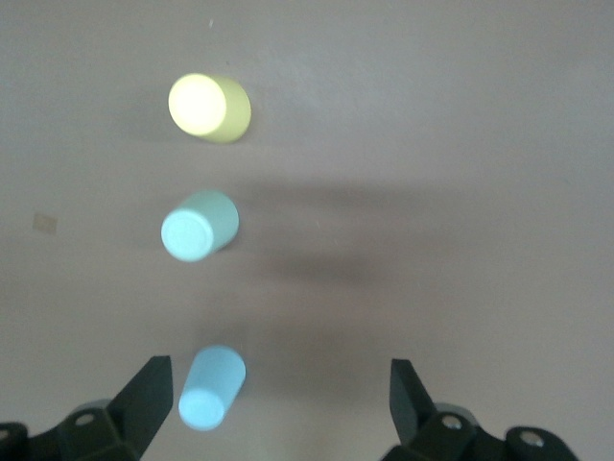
### need width of the light blue cup @ (x=212, y=387)
Use inches. Reply in plain English.
Edge to edge, the light blue cup @ (x=212, y=387) spans 2.7 in.

### what depth is the light blue cup @ (x=212, y=387) at
Use inches. Reply in plain English.
The camera sees the light blue cup @ (x=212, y=387) at a depth of 17.9 in.

